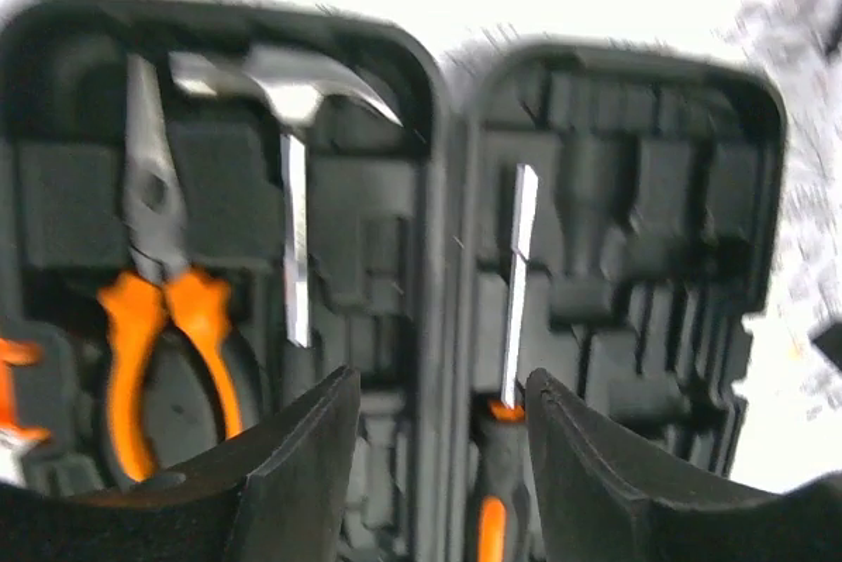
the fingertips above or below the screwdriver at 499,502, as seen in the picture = above
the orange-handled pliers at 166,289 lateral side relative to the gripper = left
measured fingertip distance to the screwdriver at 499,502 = 114 millimetres
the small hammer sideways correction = left by 50 millimetres
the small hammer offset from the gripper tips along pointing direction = 95 millimetres
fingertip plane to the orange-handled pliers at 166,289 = 48 millimetres
